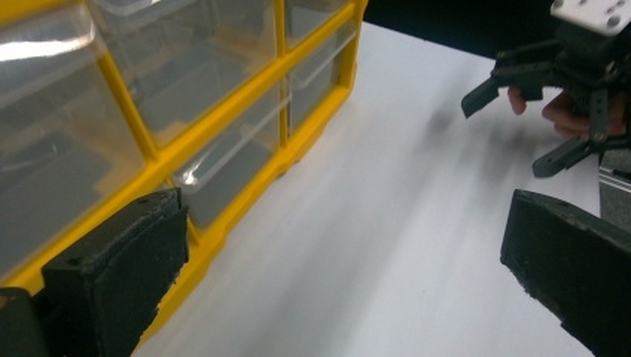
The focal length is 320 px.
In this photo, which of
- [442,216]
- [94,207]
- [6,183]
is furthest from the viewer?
[442,216]

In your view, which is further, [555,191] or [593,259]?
[555,191]

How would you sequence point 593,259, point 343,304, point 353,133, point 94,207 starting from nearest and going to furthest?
point 593,259 < point 94,207 < point 343,304 < point 353,133

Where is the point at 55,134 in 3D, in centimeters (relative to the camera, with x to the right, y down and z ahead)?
(-10.0, -1.7, 12.3)

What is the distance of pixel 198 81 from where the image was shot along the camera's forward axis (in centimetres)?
17.8

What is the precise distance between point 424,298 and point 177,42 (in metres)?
0.246

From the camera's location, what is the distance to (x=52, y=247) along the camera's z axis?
13.7 centimetres

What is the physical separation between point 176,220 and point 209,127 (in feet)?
0.402

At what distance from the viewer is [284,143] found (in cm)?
31.1

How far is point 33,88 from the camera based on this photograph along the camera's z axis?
108mm

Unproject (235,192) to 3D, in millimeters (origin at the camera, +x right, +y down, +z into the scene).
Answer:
(-66, 12, 269)

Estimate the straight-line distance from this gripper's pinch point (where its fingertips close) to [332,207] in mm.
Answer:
196

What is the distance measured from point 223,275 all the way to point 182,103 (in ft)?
0.485

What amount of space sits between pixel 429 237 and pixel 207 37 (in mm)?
239

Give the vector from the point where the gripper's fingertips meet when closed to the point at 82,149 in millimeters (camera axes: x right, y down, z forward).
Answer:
(-107, -20, 21)

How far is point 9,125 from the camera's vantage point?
10.9 cm

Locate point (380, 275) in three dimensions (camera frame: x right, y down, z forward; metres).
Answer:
(0.054, 0.081, 0.268)

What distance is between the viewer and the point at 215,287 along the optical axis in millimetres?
254

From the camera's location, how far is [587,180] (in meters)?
0.342

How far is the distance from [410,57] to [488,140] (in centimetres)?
17.8

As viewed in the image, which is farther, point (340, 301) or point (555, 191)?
point (555, 191)

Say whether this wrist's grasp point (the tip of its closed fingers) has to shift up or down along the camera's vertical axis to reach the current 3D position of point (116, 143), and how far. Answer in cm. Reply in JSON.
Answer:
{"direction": "up", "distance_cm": 2.4}

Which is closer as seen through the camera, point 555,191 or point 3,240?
point 3,240

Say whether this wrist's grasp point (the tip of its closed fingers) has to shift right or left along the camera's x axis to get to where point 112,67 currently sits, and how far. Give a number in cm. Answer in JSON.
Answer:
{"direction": "left", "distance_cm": 9.0}

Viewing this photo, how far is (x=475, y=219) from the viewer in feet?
1.008

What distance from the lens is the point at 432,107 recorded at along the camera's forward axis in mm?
406

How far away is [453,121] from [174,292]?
349 mm
